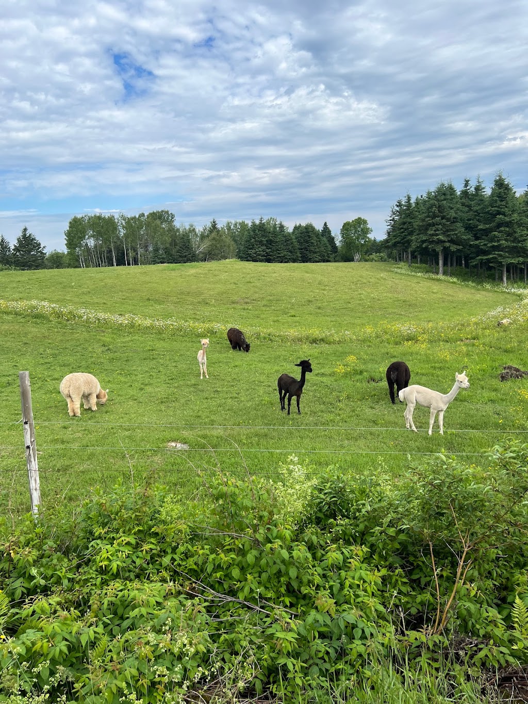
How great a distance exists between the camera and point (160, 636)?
321 cm

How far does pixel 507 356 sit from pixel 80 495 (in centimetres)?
1744

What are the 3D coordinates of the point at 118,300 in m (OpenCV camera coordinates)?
(-12.48, -4.37, 36.66)

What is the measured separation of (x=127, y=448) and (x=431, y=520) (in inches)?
293

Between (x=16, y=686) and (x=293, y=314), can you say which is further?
(x=293, y=314)

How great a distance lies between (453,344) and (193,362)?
12772 millimetres

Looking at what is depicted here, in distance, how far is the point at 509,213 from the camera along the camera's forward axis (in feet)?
179

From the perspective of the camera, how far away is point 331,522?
492 centimetres

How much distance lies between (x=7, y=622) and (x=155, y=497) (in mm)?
1797

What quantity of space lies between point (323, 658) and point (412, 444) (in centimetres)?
734

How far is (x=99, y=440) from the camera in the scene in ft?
35.7

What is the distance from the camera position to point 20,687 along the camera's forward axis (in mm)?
3191

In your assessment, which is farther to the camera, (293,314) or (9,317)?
(293,314)

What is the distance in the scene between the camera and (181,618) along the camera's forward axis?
134 inches

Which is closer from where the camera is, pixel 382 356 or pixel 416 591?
pixel 416 591

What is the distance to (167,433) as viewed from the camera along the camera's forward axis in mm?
11109

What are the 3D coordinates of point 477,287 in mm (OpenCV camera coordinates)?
(26235, -7994, 52656)

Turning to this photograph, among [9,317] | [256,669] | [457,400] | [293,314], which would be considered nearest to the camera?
[256,669]

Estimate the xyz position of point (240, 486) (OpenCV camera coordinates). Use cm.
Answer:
(-26, 144, 459)

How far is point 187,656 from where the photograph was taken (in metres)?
3.22

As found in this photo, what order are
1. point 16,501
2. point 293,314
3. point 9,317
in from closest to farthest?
point 16,501 < point 9,317 < point 293,314

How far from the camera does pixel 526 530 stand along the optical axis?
4297 millimetres

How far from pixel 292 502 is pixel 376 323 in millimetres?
26638
